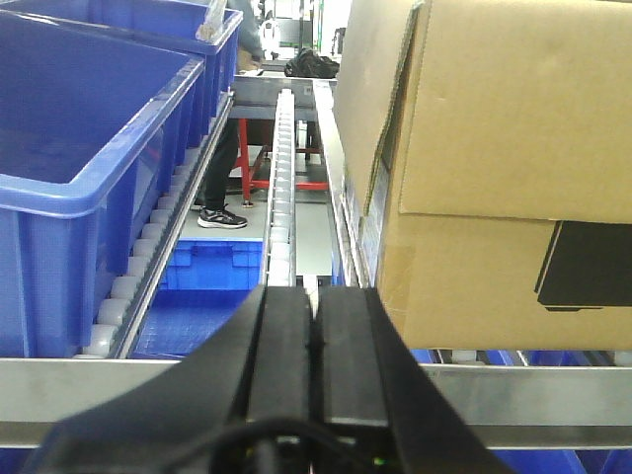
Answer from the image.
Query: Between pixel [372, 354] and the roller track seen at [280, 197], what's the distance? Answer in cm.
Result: Roughly 61.9 cm
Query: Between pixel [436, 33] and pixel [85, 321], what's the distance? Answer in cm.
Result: Roughly 33.0 cm
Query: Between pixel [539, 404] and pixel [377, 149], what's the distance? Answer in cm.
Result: Roughly 26.0 cm
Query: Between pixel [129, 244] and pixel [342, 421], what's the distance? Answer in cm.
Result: Roughly 46.1 cm
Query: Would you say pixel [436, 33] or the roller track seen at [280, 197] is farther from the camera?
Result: The roller track seen at [280, 197]
